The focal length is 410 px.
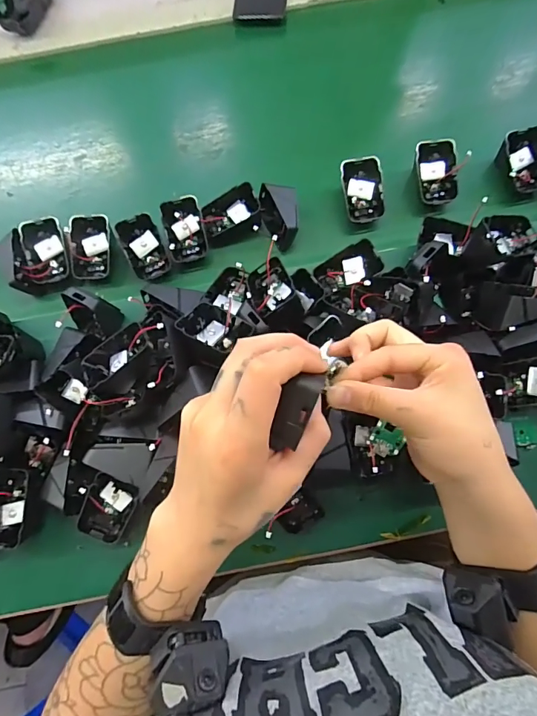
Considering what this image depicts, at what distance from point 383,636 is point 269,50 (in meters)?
0.734

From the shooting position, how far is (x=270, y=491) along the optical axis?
9.05 inches

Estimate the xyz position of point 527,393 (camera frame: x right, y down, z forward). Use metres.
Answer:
(0.258, 0.035, 0.409)

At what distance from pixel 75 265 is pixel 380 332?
14.01 inches

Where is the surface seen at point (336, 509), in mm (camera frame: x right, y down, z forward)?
(65, 146, 395)

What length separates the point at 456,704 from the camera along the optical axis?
19.5 cm

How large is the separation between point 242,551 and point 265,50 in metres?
0.688

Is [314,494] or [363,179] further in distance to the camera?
[363,179]

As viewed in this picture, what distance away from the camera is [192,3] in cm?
60.2

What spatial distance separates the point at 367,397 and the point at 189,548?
0.136 m

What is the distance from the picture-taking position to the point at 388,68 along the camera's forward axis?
62.3 cm

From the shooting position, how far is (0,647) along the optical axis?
800 millimetres

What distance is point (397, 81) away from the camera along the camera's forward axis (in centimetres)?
63.7

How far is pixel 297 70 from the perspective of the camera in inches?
25.03

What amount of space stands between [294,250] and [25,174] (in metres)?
0.366

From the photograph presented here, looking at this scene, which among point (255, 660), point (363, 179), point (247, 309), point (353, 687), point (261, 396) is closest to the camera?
point (261, 396)

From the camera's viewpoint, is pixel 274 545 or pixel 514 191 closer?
pixel 274 545

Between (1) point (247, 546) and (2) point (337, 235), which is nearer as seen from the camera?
(1) point (247, 546)

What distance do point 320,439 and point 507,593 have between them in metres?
0.168

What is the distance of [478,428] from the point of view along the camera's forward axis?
0.247m

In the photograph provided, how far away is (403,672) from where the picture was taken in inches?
8.46

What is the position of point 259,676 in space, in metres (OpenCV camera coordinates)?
(-0.005, 0.188, 0.243)

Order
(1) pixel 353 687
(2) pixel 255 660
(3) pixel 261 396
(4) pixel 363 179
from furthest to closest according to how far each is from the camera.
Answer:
1. (4) pixel 363 179
2. (2) pixel 255 660
3. (1) pixel 353 687
4. (3) pixel 261 396
